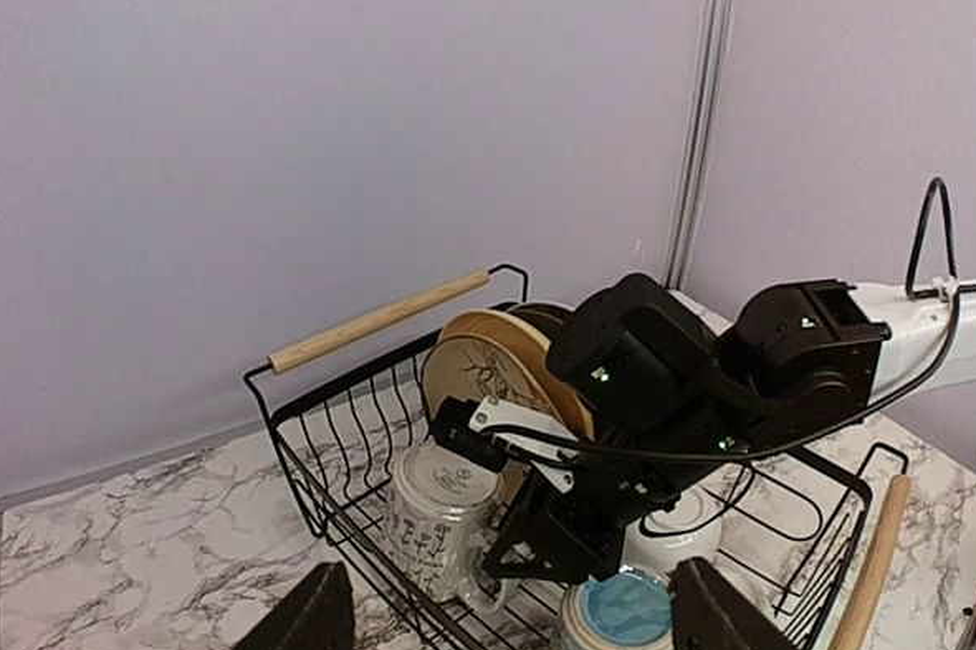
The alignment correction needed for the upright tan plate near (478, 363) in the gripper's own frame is 1.1 inches to the left and 6.6 inches down.
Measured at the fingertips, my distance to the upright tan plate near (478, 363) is 16.0 inches.
